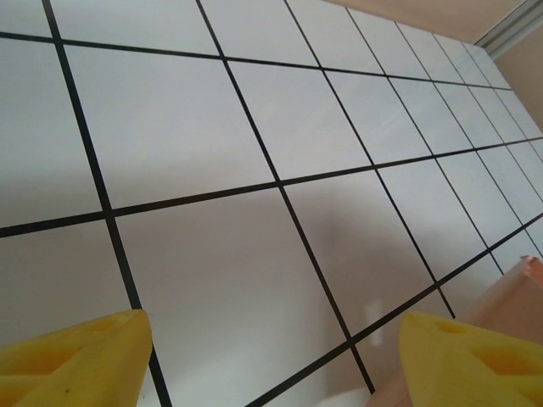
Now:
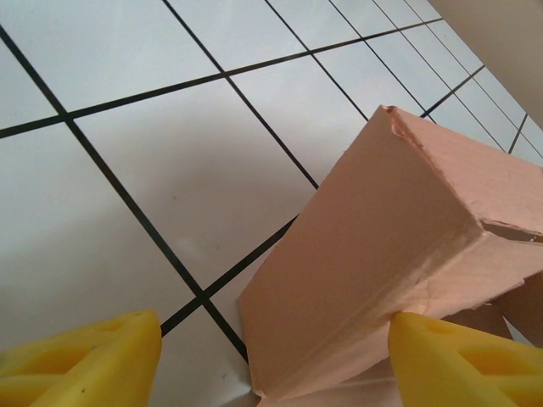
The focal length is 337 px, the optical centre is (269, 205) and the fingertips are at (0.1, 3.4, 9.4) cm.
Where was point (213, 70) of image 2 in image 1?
[367, 162]
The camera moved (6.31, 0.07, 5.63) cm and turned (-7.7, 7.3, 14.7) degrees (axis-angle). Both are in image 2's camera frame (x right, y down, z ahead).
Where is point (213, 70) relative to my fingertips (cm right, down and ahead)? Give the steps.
In image 1: (367, 162)
Lens distortion: small
Without the rotation = (367, 162) rotated by (7.7, -7.3, -14.7) degrees = (305, 99)
Disparity in x = 305 - 213 = 92 px
Pixels from centre = 305 - 269 = 36 px
Depth = (focal length · move right - pixels from centre · move ahead) / disparity = (337 · 6.31 - 36 · 5.63) / 92 = (2126.47 - 202.68) / 92 = 1923.79 / 92 = 20.9 cm
Right of the camera = (x - centre x) · depth / focal length = (213 - 269) · 20.9 / 337 = -3.5 cm
Down from the camera = (y - centre y) · depth / focal length = (70 - 205) · 20.9 / 337 = -8.4 cm
From the fingertips = (right, down, depth) - fingertips = (-3.5, -8.4, 20.9) - (0.1, 3.4, 9.4) = (-3.6, -11.8, 11.5) cm
Between the fingers? no
